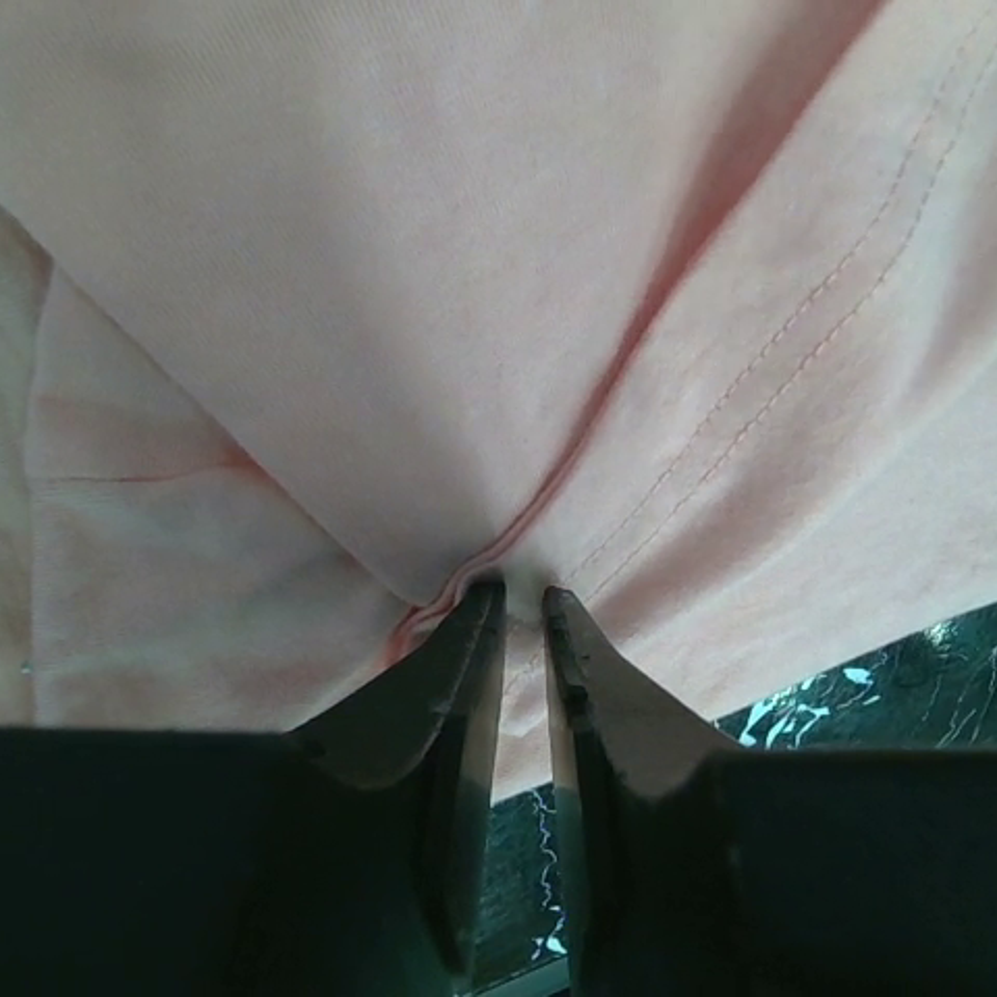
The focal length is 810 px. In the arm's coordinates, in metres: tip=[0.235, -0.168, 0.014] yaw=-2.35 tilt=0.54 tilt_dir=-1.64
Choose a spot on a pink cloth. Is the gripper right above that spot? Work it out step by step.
Pink cloth: pixel (752, 322)
Spot straight below the gripper: (516, 611)
Offset right in the image ≈ 0.039 m
Offset up in the image ≈ 0.052 m
Image right, in the arm's axes = (cos(yaw), sin(yaw)) = (cos(-2.35), sin(-2.35)) = (-0.703, -0.711)
Image up, in the arm's axes = (-sin(yaw), cos(yaw)) = (0.711, -0.703)
Move = offset right × image right + offset up × image up = 0.039 × (-0.703, -0.711) + 0.052 × (0.711, -0.703) = (0.010, -0.064) m
Target = tip + move = (0.235, -0.168) + (0.010, -0.064) = (0.245, -0.232) m
Length of the move = √(0.010² + (-0.064)²) = 0.065 m
Lined up (within 0.02 m)? 0.065 ≥ 0.02, so no
